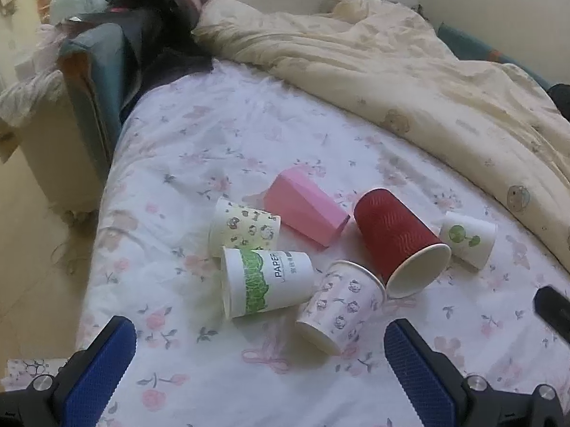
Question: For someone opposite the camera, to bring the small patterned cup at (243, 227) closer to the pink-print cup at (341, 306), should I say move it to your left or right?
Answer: left

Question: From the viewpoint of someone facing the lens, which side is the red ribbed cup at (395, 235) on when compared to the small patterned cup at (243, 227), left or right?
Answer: left

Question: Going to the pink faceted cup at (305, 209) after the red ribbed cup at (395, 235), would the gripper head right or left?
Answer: left

